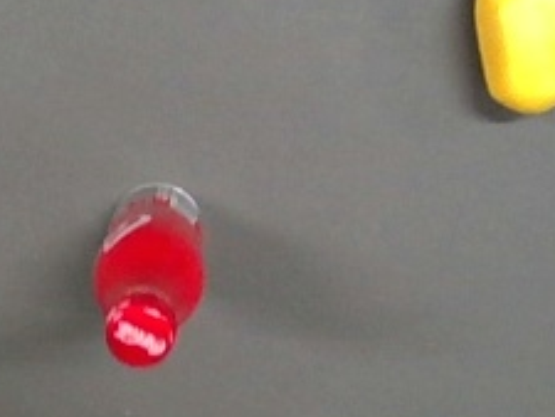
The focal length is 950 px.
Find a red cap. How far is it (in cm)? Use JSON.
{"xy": [139, 324], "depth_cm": 36.9}
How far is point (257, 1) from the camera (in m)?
0.52
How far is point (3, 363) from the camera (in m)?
0.57
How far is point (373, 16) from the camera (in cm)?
51.8
